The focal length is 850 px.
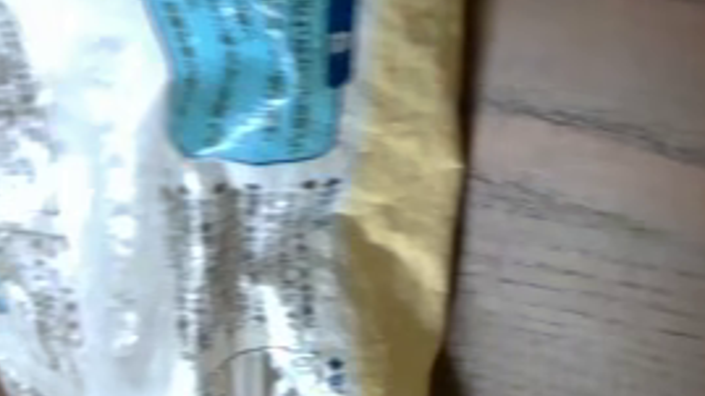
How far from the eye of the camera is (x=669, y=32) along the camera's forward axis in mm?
137

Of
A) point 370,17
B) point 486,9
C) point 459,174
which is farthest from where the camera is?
point 459,174

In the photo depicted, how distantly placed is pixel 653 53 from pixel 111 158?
0.314 ft

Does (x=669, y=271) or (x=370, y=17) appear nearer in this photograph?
(x=370, y=17)

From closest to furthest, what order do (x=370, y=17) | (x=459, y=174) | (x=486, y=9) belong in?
(x=370, y=17) < (x=486, y=9) < (x=459, y=174)

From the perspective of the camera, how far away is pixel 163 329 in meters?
0.17

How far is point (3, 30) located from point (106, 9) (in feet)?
0.08

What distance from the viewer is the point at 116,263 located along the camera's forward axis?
165 mm

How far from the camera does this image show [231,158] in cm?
13.9

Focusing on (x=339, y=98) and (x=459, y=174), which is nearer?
(x=339, y=98)

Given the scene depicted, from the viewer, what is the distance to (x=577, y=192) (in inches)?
6.34

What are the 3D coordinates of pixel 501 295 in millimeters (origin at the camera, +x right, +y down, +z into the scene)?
(31, 20, 182)

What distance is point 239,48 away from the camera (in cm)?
12.8

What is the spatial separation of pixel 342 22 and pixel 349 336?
0.223 ft

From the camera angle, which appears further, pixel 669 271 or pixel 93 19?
pixel 669 271

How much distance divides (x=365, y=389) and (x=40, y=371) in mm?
78

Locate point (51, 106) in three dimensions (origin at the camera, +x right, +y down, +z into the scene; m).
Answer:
(-0.055, -0.017, 0.152)

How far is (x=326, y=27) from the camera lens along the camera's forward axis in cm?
12.3

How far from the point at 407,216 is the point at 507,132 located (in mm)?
24

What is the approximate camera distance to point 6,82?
154mm

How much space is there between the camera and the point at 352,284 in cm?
16.2

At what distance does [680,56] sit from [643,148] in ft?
0.06

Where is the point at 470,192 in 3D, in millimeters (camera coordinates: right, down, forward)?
(23, -1, 171)
